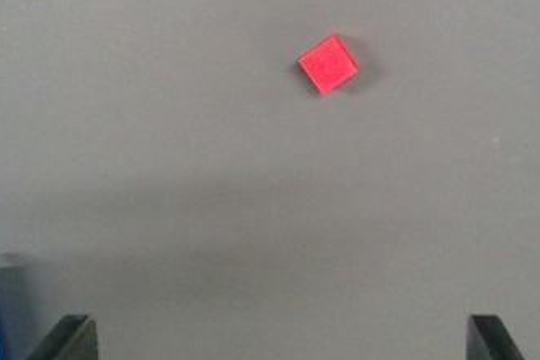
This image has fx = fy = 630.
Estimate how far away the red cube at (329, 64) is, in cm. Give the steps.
Physical size ~ 4.0 cm
Edges: (315, 45), (342, 82)
Size in pixels = sqrt((342 - 315)**2 + (82 - 45)**2) = 46 px
Depth = focal length * physical size / size in pixels = 630 * 4.0 / 46 = 54.8 cm
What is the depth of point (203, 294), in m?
0.611
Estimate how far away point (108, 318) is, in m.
0.624
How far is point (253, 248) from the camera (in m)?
0.599
